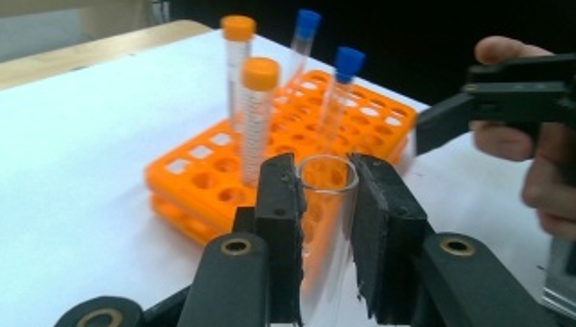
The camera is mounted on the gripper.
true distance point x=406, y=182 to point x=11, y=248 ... 12.4 in
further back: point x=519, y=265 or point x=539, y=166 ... point x=519, y=265
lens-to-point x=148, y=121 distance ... 15.0 in
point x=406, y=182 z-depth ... 14.4 in
